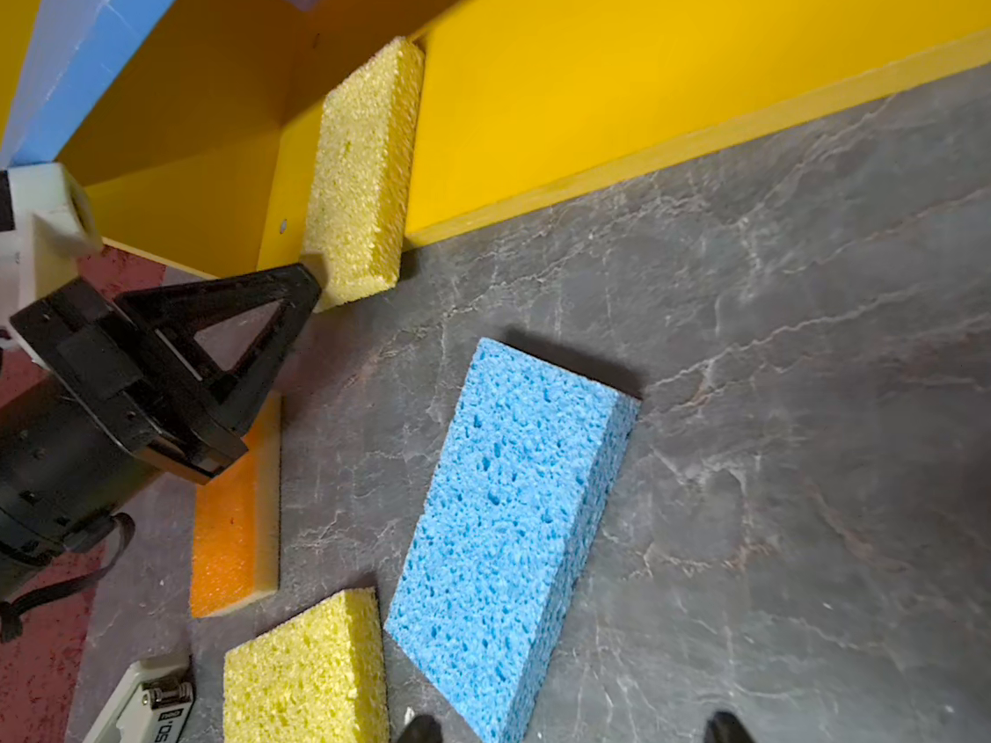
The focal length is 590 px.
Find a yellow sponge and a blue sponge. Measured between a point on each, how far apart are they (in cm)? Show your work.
Yellow sponge: at (306, 732), depth ≈ 26.3 cm
Blue sponge: at (535, 442), depth ≈ 21.0 cm
Offset across the image ≈ 16.0 cm
Depth offset = 26.3 − 21.0 = 5.3 cm
Distance = √(offset across the image² + depth offset²) = √(16.0² + 5.3²) = 16.9 cm
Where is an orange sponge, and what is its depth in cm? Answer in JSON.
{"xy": [236, 527], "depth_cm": 33.4}
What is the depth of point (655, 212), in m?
0.213
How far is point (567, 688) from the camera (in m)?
0.199
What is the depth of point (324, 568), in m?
0.307
